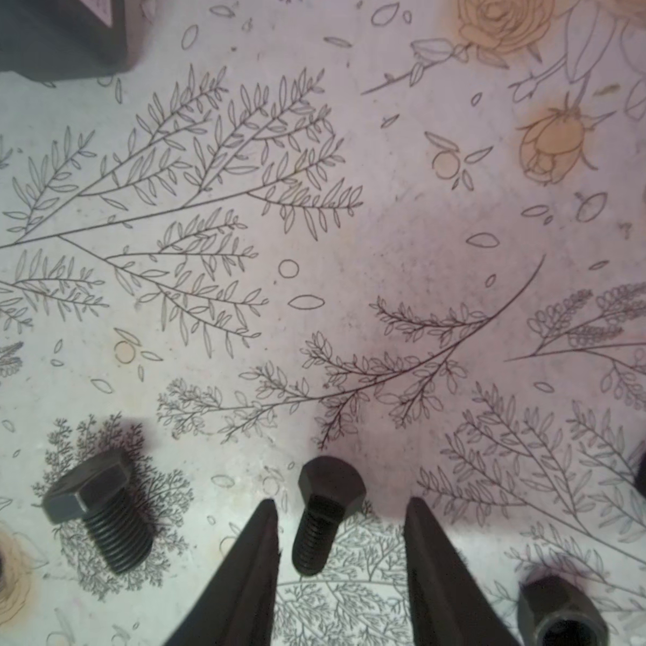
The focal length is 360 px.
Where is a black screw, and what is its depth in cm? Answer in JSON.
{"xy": [91, 496], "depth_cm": 10.6}
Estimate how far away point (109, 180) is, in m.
0.118
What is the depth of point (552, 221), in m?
0.105
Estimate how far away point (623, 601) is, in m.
0.111
